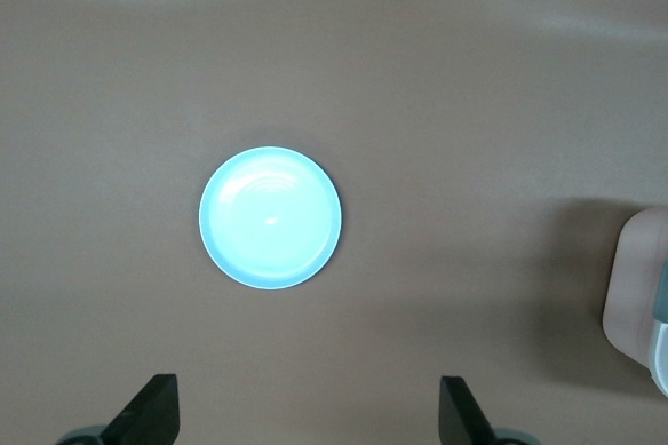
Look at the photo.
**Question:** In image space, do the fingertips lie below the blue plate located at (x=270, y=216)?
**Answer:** yes

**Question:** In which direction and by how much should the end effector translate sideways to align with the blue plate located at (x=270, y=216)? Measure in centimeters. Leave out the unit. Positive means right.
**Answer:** -7.8

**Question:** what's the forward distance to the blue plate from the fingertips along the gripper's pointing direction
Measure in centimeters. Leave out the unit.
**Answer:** 43.0

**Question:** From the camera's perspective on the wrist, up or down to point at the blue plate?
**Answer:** up

